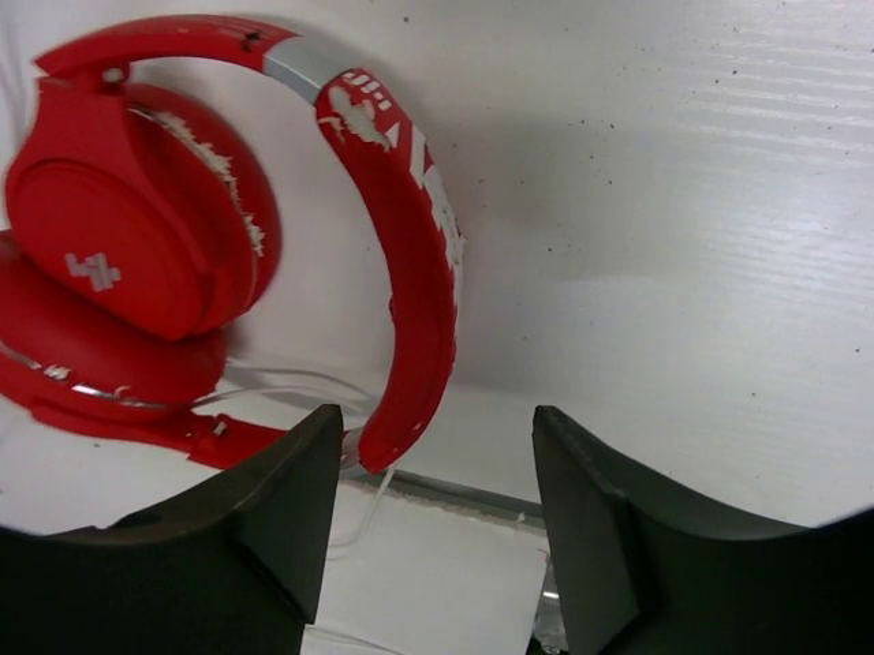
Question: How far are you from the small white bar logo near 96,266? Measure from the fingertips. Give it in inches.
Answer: The gap from the gripper tips to the small white bar logo near 96,266 is around 4.6 inches.

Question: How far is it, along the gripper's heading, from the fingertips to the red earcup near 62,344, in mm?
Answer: For the fingertips to be even with the red earcup near 62,344, the arm must advance 29 millimeters.

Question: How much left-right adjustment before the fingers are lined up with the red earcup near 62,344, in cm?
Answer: The sideways correction needed to align the end effector with the red earcup near 62,344 is 12.0 centimeters to the left.

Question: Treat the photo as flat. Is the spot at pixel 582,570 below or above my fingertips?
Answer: In the photo, the spot at pixel 582,570 is below the fingertips.

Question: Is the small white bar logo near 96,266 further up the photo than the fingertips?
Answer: Yes.

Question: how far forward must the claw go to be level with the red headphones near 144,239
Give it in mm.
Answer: The forward distance from the fingertips along the gripper's pointing direction to the red headphones near 144,239 is 46 millimeters.

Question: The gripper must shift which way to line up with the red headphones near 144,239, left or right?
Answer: Compared with the jaws, the red headphones near 144,239 is off to the left.

